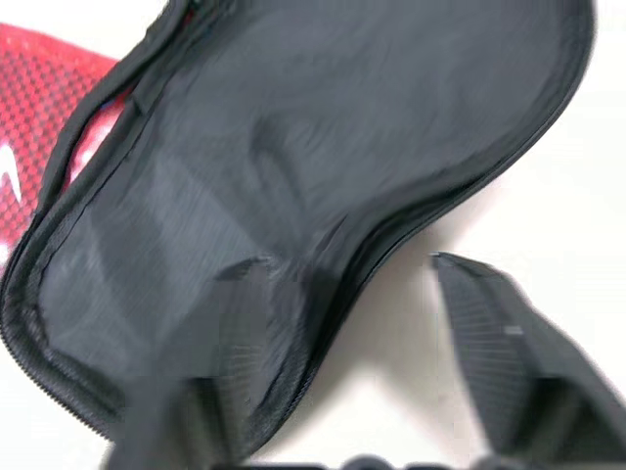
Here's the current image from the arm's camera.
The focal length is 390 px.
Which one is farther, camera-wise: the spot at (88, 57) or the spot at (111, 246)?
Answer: The spot at (88, 57) is the more distant one.
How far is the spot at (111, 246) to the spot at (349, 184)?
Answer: They're about 3.7 inches apart.
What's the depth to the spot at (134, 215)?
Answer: Roughly 6.1 inches from the viewpoint.
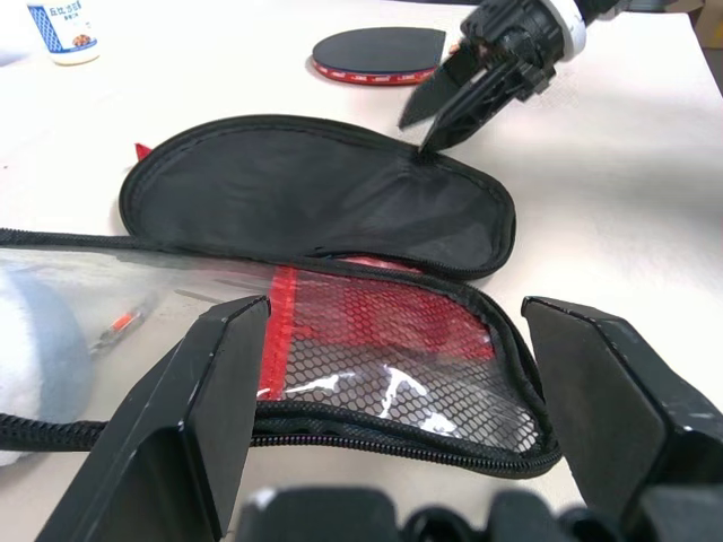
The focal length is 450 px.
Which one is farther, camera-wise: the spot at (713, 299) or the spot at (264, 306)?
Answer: The spot at (713, 299) is the more distant one.
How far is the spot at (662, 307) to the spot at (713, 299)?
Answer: They're about 1.2 inches apart.
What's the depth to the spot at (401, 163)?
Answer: Roughly 13.3 inches from the viewpoint.
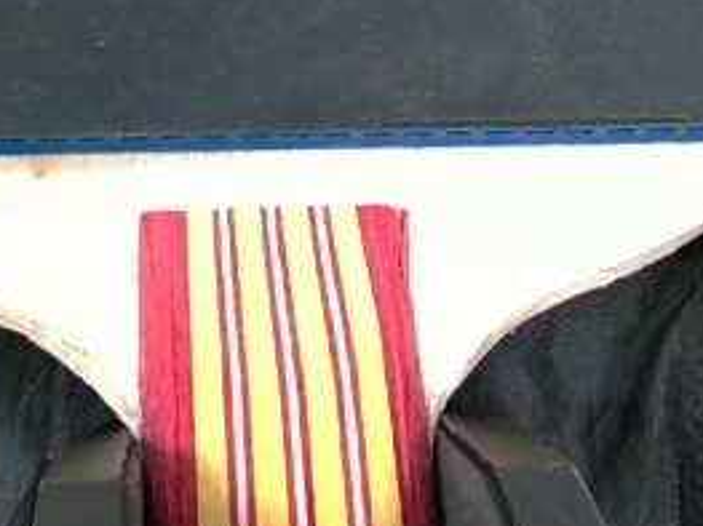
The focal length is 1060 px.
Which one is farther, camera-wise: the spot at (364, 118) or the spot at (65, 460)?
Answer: The spot at (364, 118) is the more distant one.
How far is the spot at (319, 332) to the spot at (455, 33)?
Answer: They're about 1.6 inches apart.
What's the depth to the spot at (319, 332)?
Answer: Roughly 3.7 inches from the viewpoint.
